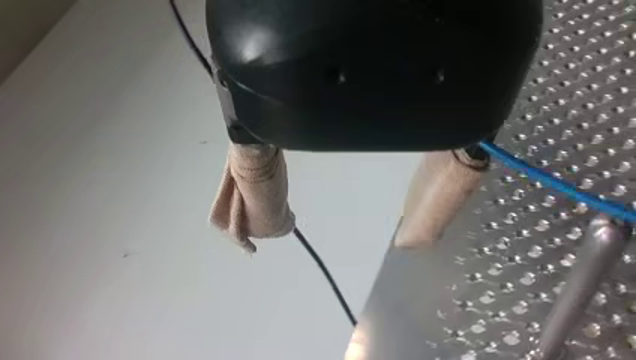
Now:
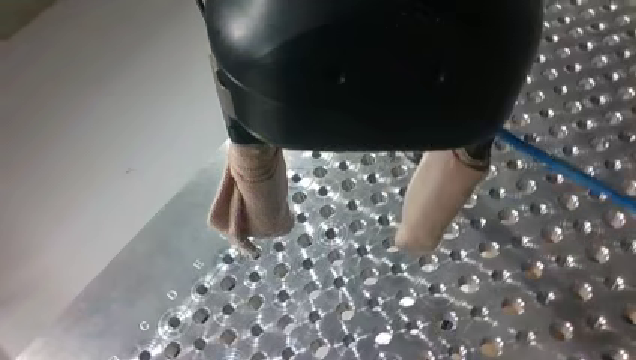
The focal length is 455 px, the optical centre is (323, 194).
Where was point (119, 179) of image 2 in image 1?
[118, 265]
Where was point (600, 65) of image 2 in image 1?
out of view
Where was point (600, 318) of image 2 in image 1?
out of view
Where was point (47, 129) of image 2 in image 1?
[27, 222]
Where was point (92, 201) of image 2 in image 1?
[95, 294]
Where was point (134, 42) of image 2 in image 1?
[98, 113]
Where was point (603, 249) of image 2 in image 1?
out of view
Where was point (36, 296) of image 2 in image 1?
out of view
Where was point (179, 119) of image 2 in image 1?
[166, 189]
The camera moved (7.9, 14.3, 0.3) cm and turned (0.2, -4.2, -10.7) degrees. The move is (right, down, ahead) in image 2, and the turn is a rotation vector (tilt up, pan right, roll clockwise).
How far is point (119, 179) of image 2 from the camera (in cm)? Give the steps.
In image 1: (118, 265)
Lens distortion: small
Without the rotation = (118, 265) rotated by (-0.2, 4.2, 10.7) degrees = (147, 229)
Parallax in y = 229 - 179 = 50 px
Pixels from centre = 229 - 194 = 35 px
Depth = (focal length · move down - pixels from centre · move ahead) / parallax = (455 · 14.3 - 35 · 0.3) / 50 = (6506.5 - 10.5) / 50 = 6496 / 50 = 129.9 cm
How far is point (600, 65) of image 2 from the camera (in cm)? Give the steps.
In image 1: out of view, so can't triangulate
Estimated depth ≈ 26.2 cm
